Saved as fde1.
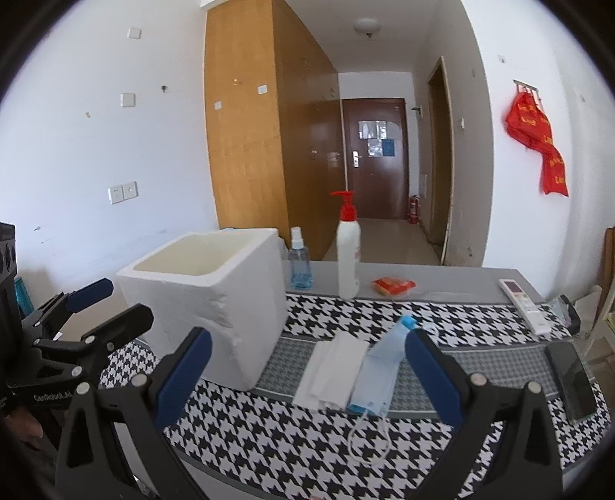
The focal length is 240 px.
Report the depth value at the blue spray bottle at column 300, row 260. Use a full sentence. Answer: The distance between the camera and the blue spray bottle at column 300, row 260 comes out to 0.471 m.
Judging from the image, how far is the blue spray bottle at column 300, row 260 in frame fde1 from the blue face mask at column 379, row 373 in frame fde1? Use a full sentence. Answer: The estimated distance from the blue face mask at column 379, row 373 in frame fde1 to the blue spray bottle at column 300, row 260 in frame fde1 is 0.274 m.
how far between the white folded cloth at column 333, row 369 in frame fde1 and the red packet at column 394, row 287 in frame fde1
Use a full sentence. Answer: Between the white folded cloth at column 333, row 369 in frame fde1 and the red packet at column 394, row 287 in frame fde1, the distance is 0.218 m.
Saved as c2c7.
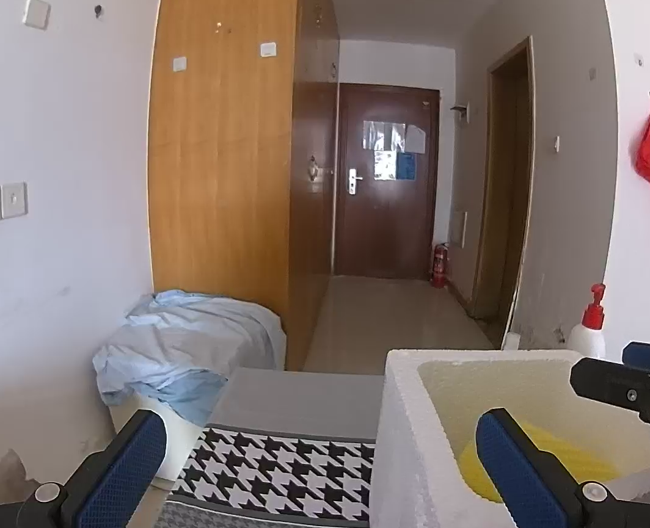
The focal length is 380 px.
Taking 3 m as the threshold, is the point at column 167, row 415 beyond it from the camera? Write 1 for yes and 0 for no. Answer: 0
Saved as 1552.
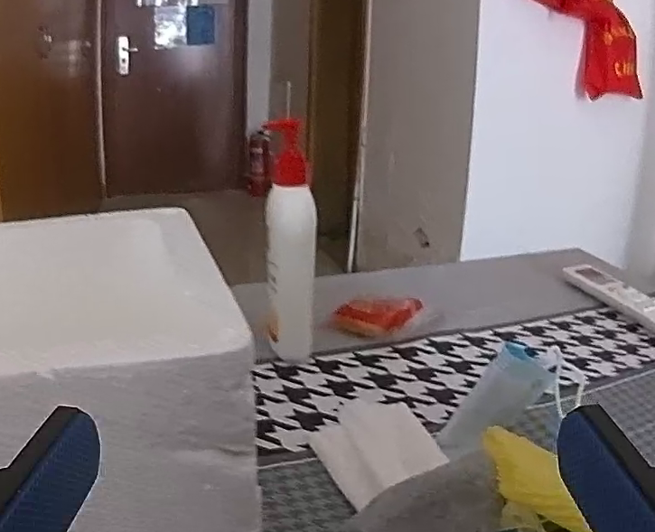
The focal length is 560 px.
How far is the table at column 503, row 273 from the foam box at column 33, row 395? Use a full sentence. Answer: The segment joining the table at column 503, row 273 and the foam box at column 33, row 395 has a length of 0.595 m.
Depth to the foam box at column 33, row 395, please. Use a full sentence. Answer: The camera is separated from the foam box at column 33, row 395 by 0.152 m.
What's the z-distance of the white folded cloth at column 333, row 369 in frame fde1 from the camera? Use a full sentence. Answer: Seen from the camera, the white folded cloth at column 333, row 369 in frame fde1 lies at a depth of 0.275 m.
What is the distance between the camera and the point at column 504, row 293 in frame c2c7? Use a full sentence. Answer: The distance between the lens and the point at column 504, row 293 in frame c2c7 is 2.451 m.
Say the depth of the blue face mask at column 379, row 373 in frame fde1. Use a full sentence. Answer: As far as I can tell, the blue face mask at column 379, row 373 in frame fde1 is 0.262 m from the camera.
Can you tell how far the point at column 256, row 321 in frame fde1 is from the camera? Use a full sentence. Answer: The estimated depth of the point at column 256, row 321 in frame fde1 from the camera is 0.274 m.
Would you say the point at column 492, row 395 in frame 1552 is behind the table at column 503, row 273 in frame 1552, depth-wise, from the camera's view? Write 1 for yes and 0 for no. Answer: 0
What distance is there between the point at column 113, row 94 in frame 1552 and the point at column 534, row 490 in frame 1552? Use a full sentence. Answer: The distance from the point at column 113, row 94 in frame 1552 to the point at column 534, row 490 in frame 1552 is 3.801 m.
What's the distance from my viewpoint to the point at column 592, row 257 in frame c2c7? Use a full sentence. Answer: The distance between the camera and the point at column 592, row 257 in frame c2c7 comes out to 1.294 m.
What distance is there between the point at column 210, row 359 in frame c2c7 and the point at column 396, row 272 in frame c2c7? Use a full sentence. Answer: Between the point at column 210, row 359 in frame c2c7 and the point at column 396, row 272 in frame c2c7, the distance is 3.084 m.
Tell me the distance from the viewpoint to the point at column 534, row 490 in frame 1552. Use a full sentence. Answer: The point at column 534, row 490 in frame 1552 is at a depth of 0.251 m.
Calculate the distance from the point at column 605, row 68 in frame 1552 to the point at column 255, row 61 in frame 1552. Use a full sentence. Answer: The point at column 255, row 61 in frame 1552 lies at a distance from the point at column 605, row 68 in frame 1552 of about 2.776 m.
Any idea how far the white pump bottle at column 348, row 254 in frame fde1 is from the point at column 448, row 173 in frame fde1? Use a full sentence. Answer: Measured point to point, the white pump bottle at column 348, row 254 in frame fde1 and the point at column 448, row 173 in frame fde1 are 2.544 m apart.
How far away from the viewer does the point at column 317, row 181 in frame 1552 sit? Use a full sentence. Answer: The point at column 317, row 181 in frame 1552 appears at a camera distance of 2.977 m.
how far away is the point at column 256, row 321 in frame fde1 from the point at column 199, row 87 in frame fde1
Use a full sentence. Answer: The estimated distance from the point at column 256, row 321 in frame fde1 to the point at column 199, row 87 in frame fde1 is 1.787 m.
